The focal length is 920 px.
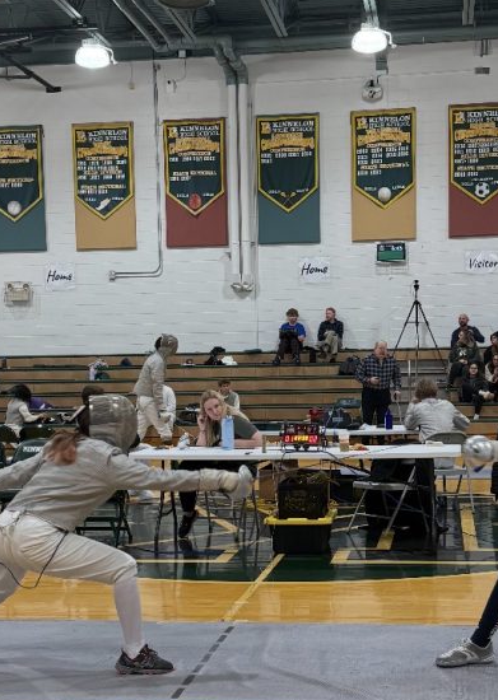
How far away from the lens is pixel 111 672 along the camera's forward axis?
4.80m

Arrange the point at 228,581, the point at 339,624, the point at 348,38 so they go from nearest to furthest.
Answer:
1. the point at 339,624
2. the point at 228,581
3. the point at 348,38

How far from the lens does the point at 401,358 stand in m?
16.4

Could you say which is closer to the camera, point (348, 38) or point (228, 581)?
point (228, 581)

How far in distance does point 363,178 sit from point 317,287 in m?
2.15

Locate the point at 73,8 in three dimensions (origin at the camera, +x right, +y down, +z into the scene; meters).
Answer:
(-2.70, -5.35, 15.12)

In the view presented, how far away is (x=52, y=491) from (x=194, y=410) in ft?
21.2

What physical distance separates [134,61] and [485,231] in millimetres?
7399

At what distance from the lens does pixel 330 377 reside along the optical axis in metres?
15.8

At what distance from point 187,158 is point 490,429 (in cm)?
807

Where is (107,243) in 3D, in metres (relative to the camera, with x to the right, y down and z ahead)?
(-2.62, -1.98, 17.89)

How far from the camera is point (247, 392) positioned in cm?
1598

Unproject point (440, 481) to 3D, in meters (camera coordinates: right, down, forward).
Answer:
(2.45, 1.69, 11.49)

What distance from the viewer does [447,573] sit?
6722 mm

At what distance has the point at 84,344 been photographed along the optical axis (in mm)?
17963

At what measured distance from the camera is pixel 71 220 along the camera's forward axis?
59.4ft

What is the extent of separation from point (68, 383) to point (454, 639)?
41.4 feet

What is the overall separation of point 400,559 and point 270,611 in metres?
1.80

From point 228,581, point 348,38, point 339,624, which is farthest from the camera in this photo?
point 348,38

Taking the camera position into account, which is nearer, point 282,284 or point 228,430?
point 228,430

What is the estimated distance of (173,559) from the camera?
7734 mm

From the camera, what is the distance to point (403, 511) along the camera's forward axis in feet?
26.3
